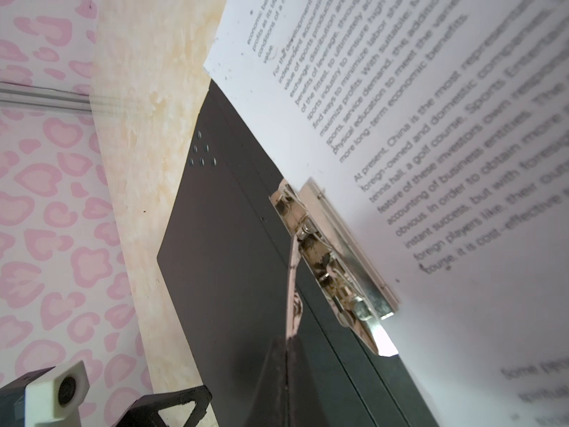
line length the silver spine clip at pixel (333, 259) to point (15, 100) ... 762 millimetres.
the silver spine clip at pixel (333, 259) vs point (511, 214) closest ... Point (511, 214).
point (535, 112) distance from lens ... 67 millimetres.
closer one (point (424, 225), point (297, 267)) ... Point (424, 225).
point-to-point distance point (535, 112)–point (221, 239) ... 194 millimetres.
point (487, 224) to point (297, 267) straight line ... 92 millimetres.
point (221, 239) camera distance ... 207 millimetres.
